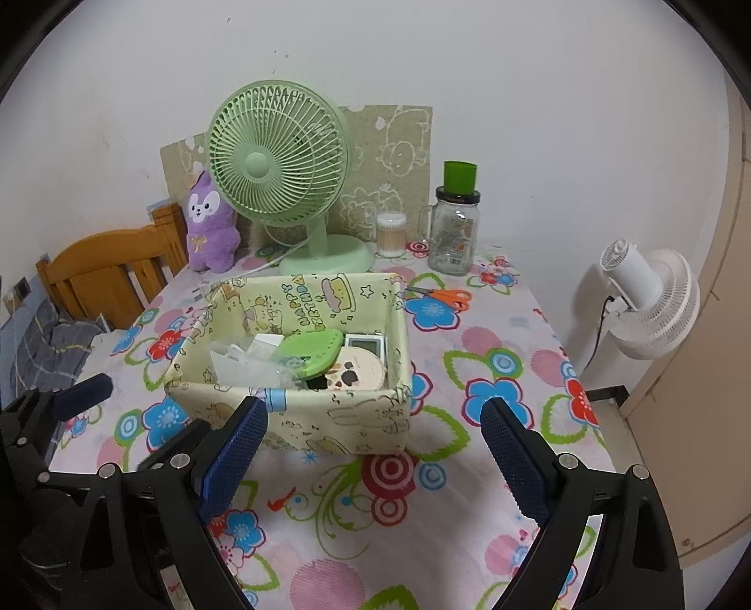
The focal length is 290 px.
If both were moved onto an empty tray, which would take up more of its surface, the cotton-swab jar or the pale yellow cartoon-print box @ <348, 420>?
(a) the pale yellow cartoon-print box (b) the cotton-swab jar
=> (a)
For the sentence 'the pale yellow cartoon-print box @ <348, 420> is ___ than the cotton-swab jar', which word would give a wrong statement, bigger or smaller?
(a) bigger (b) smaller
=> (b)
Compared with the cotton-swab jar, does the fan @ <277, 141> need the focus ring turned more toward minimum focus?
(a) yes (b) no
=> (a)
